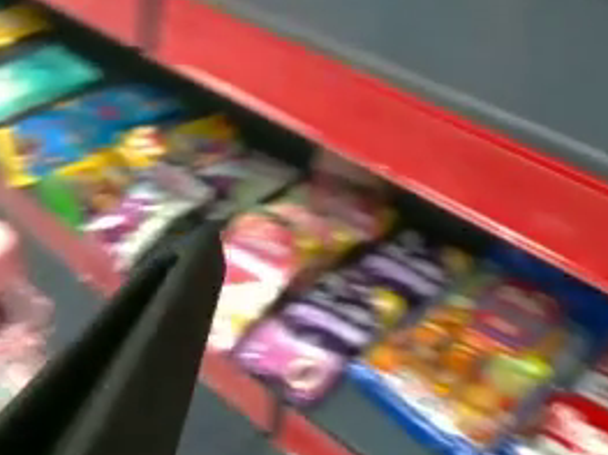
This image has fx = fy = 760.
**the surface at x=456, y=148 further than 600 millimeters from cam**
No.

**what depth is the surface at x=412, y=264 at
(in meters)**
0.816 meters.

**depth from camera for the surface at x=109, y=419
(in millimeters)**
92 millimeters.

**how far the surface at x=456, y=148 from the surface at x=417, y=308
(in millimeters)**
467 millimeters.

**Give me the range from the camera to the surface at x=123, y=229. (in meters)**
0.941 meters.

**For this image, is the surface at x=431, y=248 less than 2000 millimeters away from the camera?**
Yes.

